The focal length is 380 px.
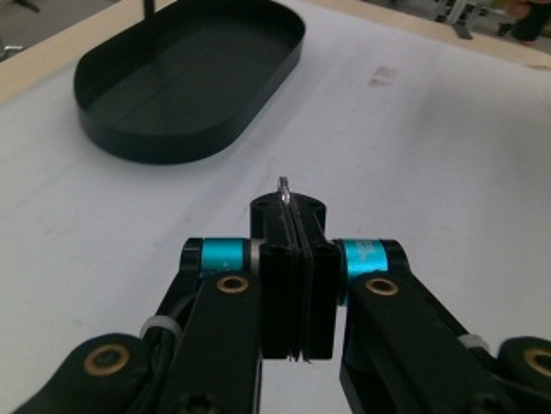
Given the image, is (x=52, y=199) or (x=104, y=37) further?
(x=104, y=37)

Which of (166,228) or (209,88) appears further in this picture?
(209,88)

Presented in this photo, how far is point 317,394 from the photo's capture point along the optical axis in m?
0.200

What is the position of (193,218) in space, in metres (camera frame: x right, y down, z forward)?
(-0.058, 0.008, 0.262)

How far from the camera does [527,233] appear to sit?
0.303m

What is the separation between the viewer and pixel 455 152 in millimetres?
357

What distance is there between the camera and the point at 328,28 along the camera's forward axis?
1.614ft

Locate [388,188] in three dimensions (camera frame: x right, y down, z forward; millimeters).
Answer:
(91, -15, 311)

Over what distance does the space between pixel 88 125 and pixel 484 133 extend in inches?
14.45

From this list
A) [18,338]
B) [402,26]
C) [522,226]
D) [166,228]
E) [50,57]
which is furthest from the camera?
[402,26]

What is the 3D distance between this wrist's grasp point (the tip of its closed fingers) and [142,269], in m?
0.148

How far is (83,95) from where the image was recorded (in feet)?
1.031

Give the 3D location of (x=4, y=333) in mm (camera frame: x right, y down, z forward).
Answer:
(-148, 69, 192)

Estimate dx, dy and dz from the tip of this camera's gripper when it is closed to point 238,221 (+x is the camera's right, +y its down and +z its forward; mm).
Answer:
(-28, 3, 152)

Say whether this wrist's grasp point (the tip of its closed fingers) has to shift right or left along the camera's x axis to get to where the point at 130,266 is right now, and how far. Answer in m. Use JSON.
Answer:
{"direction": "left", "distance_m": 0.093}

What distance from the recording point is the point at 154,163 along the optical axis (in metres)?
0.288

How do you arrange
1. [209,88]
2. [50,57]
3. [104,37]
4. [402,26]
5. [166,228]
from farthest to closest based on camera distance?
[402,26] → [104,37] → [50,57] → [209,88] → [166,228]

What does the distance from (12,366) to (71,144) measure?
0.175 m

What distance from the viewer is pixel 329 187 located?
0.303 metres

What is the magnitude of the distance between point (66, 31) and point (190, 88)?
21.5 centimetres

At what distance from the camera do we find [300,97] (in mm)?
380

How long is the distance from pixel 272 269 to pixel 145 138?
0.722ft

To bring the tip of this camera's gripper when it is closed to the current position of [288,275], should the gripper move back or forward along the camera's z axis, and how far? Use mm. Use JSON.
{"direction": "back", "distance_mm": 34}

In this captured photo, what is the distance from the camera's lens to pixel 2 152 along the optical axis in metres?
0.274

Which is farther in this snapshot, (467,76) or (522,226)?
(467,76)

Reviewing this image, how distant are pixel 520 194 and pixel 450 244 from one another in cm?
10.2

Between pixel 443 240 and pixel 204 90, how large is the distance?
0.252 metres
